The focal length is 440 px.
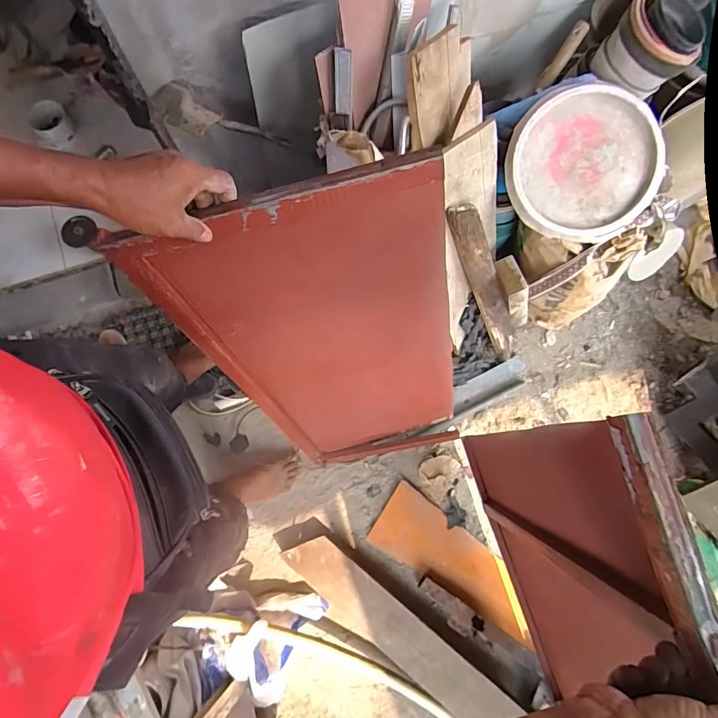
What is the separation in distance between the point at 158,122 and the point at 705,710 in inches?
44.10

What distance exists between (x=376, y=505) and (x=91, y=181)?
43.00 inches

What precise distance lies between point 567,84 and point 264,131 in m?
0.67

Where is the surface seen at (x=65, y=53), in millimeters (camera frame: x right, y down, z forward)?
(-1025, -1069, 1521)

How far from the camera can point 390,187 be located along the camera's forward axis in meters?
0.50

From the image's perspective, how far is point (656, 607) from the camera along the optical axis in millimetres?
391

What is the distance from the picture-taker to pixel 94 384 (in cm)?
45.7

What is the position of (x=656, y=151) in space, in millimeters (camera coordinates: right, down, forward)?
(646, -450, 945)

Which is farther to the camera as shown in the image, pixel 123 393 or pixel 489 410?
pixel 489 410

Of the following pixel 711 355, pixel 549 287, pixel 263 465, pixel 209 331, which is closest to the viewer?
pixel 209 331

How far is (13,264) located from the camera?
1300 mm

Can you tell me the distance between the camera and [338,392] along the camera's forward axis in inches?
38.28

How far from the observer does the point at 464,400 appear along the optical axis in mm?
1326

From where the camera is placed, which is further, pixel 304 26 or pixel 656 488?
pixel 304 26

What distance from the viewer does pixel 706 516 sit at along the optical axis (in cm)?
120.3

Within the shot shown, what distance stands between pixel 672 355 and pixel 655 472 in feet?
4.28

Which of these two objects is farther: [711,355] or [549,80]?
[711,355]

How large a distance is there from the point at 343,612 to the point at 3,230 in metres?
1.50

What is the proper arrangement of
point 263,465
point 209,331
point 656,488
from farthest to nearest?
1. point 263,465
2. point 209,331
3. point 656,488

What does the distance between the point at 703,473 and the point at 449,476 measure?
748 mm

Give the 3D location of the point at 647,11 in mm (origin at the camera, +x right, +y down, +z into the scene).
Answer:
(600, -723, 905)

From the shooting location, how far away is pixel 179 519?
1.502 feet

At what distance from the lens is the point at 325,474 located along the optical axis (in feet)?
4.17
